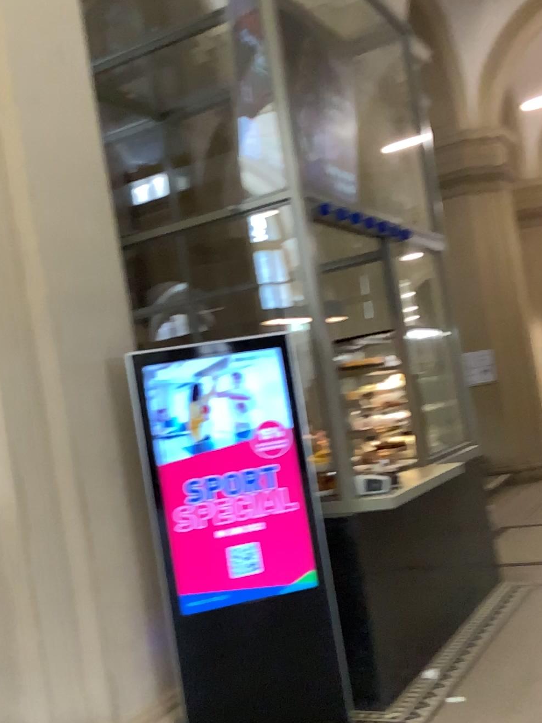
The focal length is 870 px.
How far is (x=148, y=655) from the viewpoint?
3760mm

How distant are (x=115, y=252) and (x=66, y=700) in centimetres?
200

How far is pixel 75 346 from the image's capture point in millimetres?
3797

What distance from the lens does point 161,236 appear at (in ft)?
15.4

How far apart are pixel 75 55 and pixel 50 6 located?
0.23 m

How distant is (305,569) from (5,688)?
1.38 m

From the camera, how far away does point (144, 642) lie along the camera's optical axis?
3.75 m

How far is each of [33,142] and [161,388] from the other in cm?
120

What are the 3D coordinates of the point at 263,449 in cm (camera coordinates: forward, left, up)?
(388, 3, -40)

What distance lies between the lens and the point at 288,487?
3908mm

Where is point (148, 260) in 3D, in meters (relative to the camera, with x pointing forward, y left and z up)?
(4.92, 0.69, 0.56)

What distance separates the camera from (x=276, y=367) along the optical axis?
156 inches

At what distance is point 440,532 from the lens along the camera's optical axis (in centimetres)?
480

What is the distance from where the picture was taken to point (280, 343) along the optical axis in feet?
13.1

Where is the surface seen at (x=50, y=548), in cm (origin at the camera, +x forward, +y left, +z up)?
(364, 93, -79)

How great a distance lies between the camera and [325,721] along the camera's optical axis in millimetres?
3850
